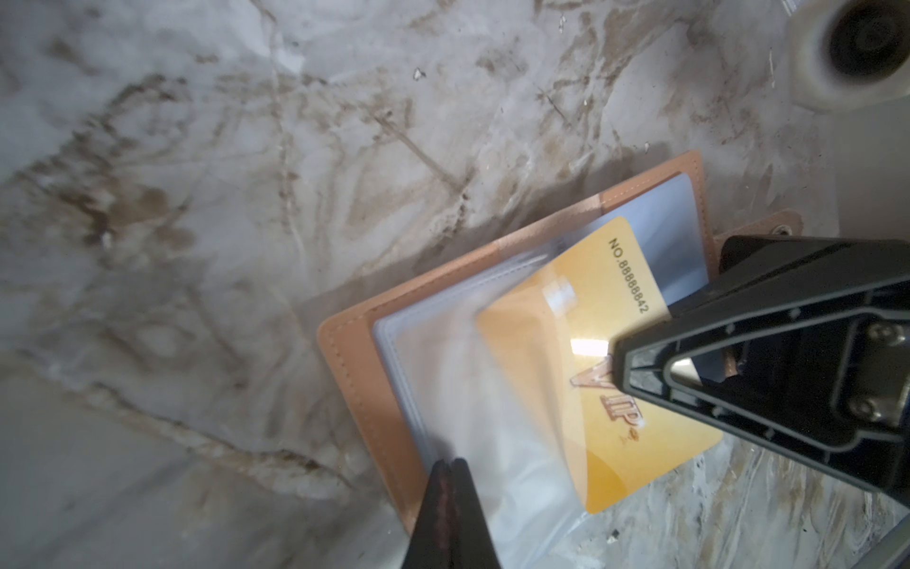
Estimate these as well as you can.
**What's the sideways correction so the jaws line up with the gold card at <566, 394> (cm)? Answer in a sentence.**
The left/right gap between the gripper fingers and the gold card at <566, 394> measures 3.8 cm to the right.

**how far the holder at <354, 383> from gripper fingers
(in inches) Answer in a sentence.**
The gap from the gripper tips to the holder at <354, 383> is around 1.5 in.

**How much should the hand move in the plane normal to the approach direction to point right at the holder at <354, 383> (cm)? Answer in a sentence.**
To line the gripper up with the holder at <354, 383> in its own frame, it should move 2.7 cm to the left and 2.7 cm up.

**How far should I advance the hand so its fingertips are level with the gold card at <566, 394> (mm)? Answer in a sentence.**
Along the gripper's pointing direction, the gold card at <566, 394> lies ahead of the fingertips by 17 mm.

